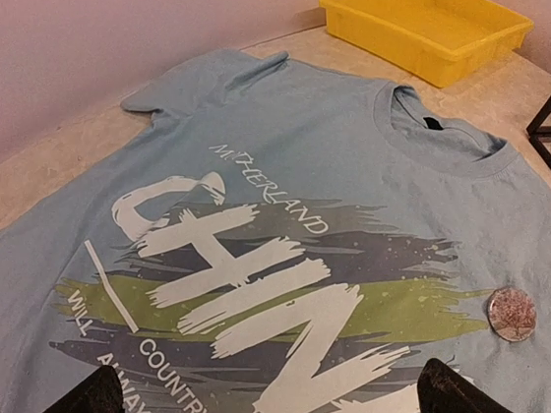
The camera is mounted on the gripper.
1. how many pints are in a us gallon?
there are 8 pints in a us gallon.
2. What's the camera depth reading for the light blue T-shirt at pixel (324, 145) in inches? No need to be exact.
13
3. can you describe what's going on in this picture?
a light blue t-shirt with big white letters and brushstroke-style stripes is spread out on a light speckled surface. a small round reddish disc is resting on the shirt, and there's a yellow plastic tray behind it. two dark gripper tips poke in at the bottom of the view.
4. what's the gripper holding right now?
it doesn't look like it's holding anything, the jaws are open over the shirt.
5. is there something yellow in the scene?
yes, there's a yellow plastic tray near the top.
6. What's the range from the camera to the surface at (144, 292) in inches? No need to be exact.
9
